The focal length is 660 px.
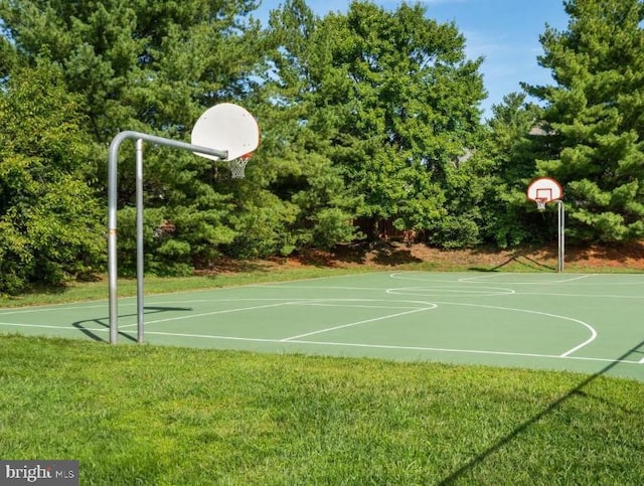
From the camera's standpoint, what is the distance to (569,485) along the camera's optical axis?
332 cm

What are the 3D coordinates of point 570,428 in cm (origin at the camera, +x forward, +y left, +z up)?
(428, -161, -120)

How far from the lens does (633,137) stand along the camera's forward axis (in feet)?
89.4

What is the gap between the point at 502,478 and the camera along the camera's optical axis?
342cm

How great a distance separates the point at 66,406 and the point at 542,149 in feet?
97.0

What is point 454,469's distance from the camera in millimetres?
3555

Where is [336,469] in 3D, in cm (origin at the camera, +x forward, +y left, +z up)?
(355, -8, -122)

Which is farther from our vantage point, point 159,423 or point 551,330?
point 551,330

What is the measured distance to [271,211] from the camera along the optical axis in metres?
24.7

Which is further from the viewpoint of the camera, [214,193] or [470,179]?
[470,179]

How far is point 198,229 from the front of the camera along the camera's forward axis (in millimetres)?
21969

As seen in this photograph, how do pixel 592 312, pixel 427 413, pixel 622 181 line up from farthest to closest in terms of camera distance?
pixel 622 181, pixel 592 312, pixel 427 413

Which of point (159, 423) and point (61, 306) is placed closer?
point (159, 423)

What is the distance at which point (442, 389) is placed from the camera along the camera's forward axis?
540cm

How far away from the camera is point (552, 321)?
36.2ft

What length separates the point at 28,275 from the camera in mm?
17281

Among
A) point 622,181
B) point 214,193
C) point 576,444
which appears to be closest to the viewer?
point 576,444

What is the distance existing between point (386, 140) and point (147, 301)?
1858 centimetres

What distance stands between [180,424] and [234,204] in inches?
772

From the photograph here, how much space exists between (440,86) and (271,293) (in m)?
16.9

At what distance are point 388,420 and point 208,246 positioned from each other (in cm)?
2029

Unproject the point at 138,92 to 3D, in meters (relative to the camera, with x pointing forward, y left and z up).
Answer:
(19.98, 5.57, 4.58)

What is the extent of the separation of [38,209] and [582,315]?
11.7 meters
